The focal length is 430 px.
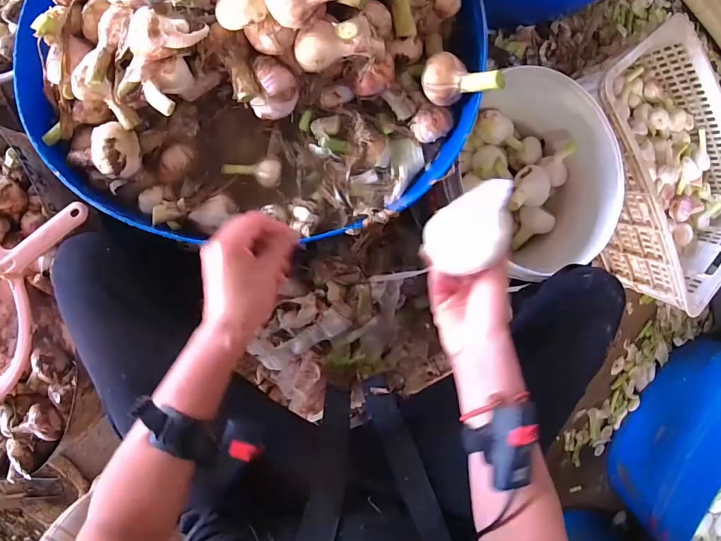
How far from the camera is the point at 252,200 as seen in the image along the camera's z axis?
1.669 feet

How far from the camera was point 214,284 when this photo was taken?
13.58 inches

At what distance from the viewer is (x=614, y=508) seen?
1.15 metres

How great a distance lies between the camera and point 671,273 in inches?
28.34

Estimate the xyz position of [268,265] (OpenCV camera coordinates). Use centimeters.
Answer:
(-7.7, -0.4, 35.9)

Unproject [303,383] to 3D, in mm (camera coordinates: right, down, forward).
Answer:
(-76, 158, 587)

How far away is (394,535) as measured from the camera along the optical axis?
1.108 ft

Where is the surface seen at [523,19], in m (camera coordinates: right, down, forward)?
(0.370, -0.526, 0.775)

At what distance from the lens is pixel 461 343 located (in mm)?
375

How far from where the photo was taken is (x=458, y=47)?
0.48m

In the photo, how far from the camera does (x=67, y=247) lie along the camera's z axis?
0.39 metres

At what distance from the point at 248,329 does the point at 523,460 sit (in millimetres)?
245

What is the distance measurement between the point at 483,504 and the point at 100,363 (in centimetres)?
38.4

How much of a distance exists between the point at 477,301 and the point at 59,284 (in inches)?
16.73

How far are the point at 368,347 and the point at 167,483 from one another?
0.37 metres

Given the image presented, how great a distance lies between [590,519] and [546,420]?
1.15m

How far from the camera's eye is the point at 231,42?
0.38 metres
